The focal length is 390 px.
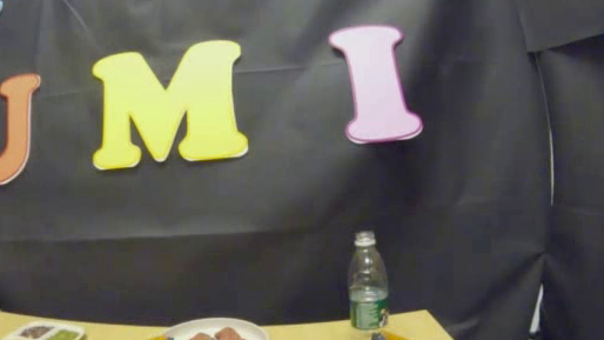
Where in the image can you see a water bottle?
(367,297)

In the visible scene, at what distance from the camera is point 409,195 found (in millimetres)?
806

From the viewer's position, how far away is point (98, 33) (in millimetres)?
772

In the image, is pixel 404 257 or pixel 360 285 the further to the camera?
pixel 404 257

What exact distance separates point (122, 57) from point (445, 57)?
75.3 centimetres

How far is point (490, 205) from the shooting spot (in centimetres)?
80.5

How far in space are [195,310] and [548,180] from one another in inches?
35.95

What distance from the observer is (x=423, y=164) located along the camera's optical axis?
2.649 ft

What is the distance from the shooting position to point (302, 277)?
794 mm

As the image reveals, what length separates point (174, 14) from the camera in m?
0.793

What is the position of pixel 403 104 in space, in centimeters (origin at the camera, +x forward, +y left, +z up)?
(80.3, -22.6, 16.6)

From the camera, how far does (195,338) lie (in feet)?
1.940

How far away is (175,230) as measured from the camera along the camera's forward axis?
2.534 ft

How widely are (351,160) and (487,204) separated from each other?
0.345 meters

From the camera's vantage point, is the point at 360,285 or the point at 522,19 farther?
the point at 522,19

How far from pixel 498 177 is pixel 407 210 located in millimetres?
245

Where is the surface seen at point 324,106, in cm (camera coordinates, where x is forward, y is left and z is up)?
(80.3, -5.1, 15.5)
